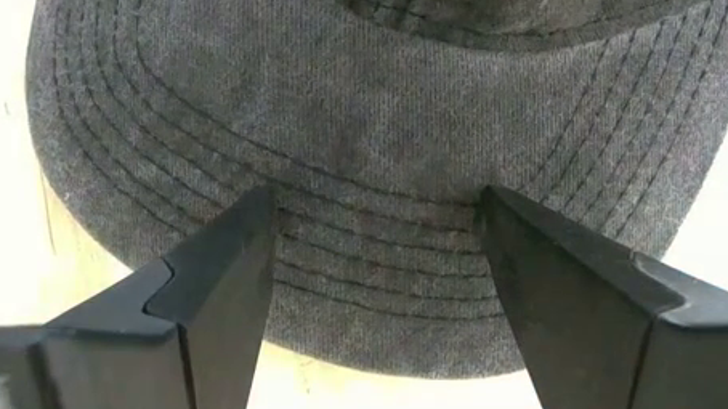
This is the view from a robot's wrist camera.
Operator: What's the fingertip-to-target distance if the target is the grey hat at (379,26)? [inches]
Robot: 1.6 in
